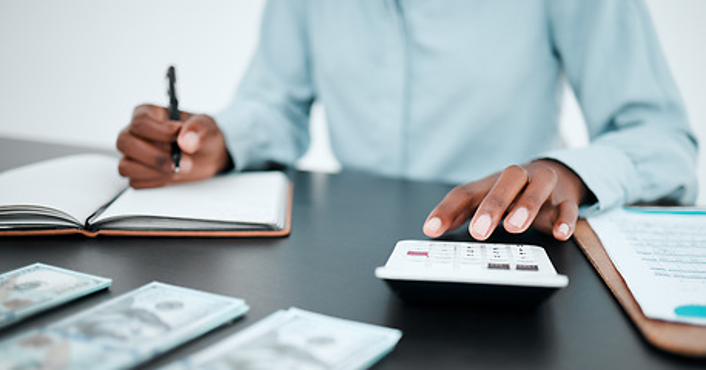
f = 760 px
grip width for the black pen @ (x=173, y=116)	1.1 cm
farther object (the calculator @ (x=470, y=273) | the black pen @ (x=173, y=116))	the black pen
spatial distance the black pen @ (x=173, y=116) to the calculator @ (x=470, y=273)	40.0 cm
